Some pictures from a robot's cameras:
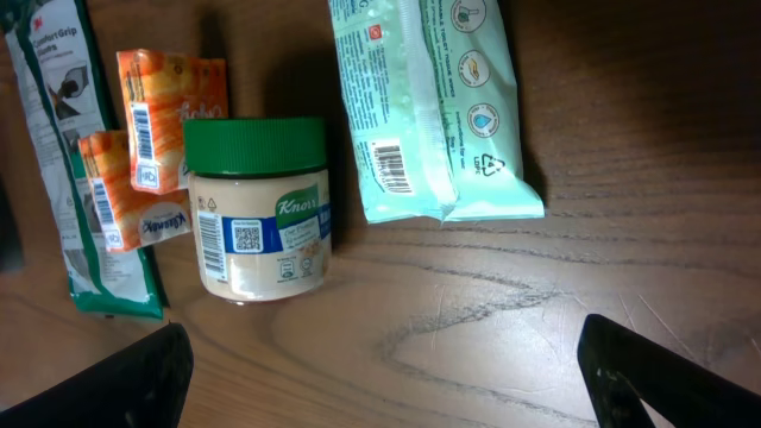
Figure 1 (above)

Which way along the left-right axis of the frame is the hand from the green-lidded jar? right
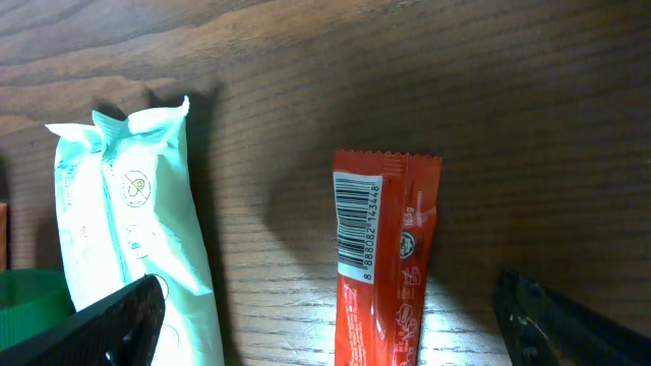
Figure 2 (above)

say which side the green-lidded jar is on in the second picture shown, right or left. left
